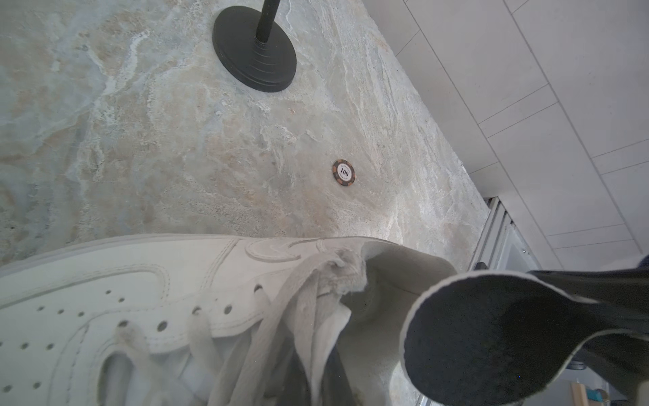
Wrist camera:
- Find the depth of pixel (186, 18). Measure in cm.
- It's about 27.3 centimetres away.
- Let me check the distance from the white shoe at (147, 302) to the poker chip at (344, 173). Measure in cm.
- Straight line: 27.4 centimetres.
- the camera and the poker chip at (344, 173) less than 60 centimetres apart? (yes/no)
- Yes.
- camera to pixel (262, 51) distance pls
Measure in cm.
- Roughly 30.0 centimetres.
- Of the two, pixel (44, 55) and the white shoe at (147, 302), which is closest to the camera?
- The white shoe at (147, 302) is closest.
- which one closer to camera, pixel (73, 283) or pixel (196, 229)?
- Pixel (73, 283) is closer to the camera.
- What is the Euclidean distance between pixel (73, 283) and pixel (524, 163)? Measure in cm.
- Around 72.2 centimetres.
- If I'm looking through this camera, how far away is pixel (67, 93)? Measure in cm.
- About 19.8 centimetres.
